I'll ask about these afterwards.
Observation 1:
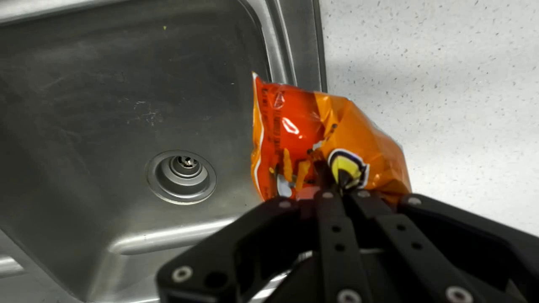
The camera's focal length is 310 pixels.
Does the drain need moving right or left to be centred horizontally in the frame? right
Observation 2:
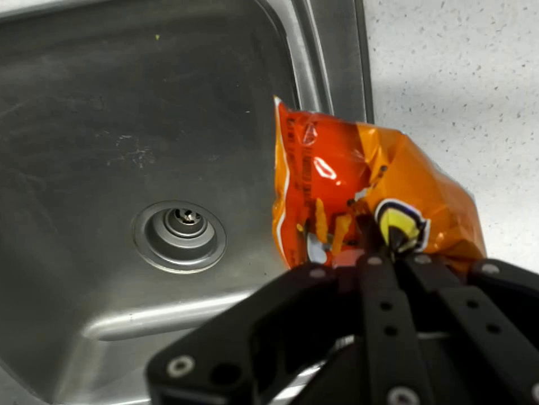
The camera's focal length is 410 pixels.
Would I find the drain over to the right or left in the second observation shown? left
